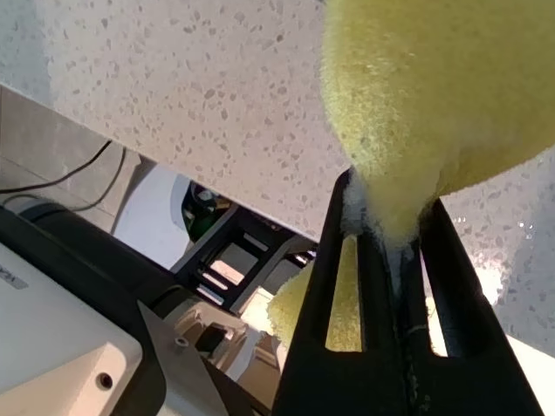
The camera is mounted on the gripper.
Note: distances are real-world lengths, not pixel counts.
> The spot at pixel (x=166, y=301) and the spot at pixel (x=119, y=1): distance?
The distance is about 27.1 cm.
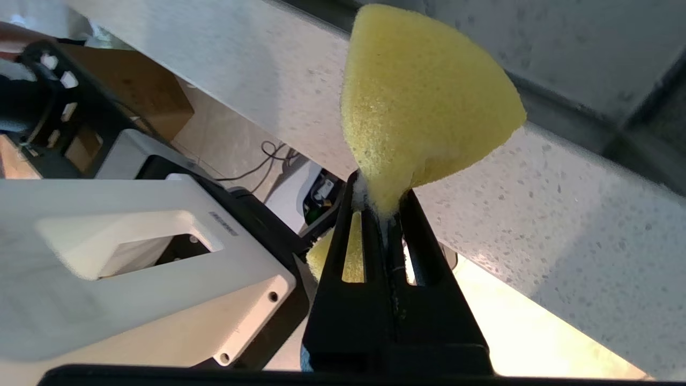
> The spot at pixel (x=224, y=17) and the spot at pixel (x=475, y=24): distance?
The distance is about 26.6 cm.
